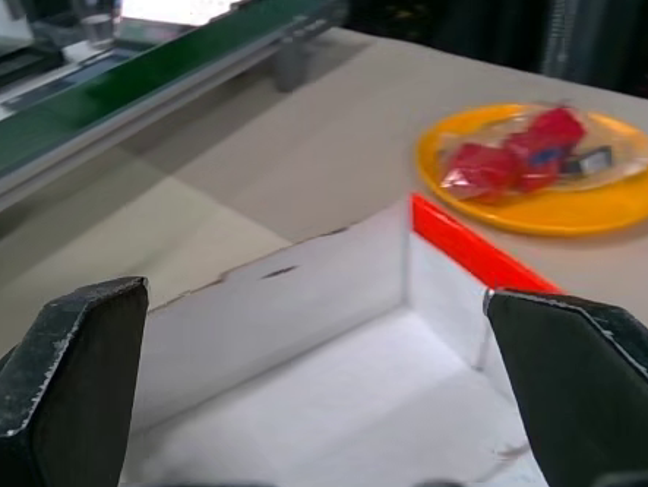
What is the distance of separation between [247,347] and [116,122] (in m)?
0.264

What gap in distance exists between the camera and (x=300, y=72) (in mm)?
662

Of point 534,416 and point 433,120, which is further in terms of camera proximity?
point 433,120

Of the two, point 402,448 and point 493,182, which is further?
point 493,182

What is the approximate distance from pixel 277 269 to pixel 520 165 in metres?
0.233

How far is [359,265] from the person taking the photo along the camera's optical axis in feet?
1.103

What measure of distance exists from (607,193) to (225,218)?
29.2 centimetres

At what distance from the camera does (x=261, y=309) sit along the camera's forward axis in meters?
0.320

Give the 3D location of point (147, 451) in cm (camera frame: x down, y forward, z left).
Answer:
(10.7, 28.7, 9.1)

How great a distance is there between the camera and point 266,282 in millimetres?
314

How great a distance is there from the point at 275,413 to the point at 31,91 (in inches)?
33.28

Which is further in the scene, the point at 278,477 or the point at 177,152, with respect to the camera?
the point at 177,152

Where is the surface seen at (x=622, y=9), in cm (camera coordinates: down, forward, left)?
(-32.4, 84.7, -41.2)

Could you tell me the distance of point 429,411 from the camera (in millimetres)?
301

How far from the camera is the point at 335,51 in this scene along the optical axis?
752 millimetres

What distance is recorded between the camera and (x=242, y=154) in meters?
0.546

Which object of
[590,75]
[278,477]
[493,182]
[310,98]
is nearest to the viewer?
[278,477]

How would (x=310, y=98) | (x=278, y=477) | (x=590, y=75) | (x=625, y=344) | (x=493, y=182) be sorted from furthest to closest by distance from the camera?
(x=590, y=75) → (x=310, y=98) → (x=493, y=182) → (x=278, y=477) → (x=625, y=344)

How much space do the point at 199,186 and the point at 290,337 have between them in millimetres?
225

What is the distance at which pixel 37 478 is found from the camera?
2.21 inches

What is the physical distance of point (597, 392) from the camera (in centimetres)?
7.4

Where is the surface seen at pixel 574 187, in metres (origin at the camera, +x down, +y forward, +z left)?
(-0.041, 0.450, -0.187)

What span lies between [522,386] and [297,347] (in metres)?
0.248
